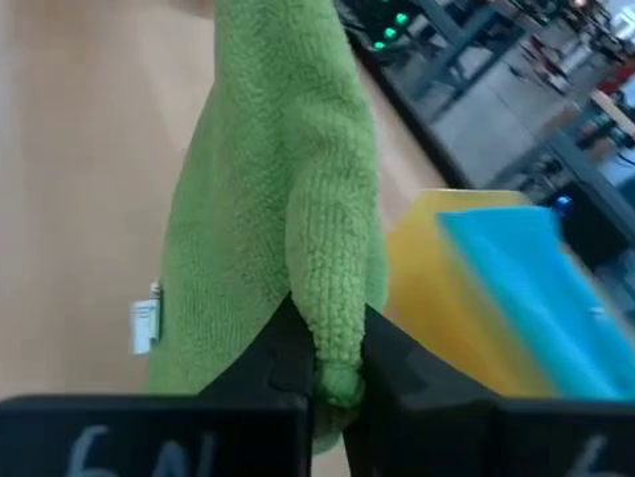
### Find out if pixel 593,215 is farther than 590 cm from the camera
No.

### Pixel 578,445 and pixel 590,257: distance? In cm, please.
My estimate is 324.1 cm.

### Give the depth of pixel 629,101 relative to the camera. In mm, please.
Estimated at 3256 mm.

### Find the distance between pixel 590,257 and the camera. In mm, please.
Somewhere near 2812 mm.

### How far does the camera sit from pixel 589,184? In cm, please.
About 296.2 cm.

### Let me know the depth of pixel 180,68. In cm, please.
That's 33.8 cm.

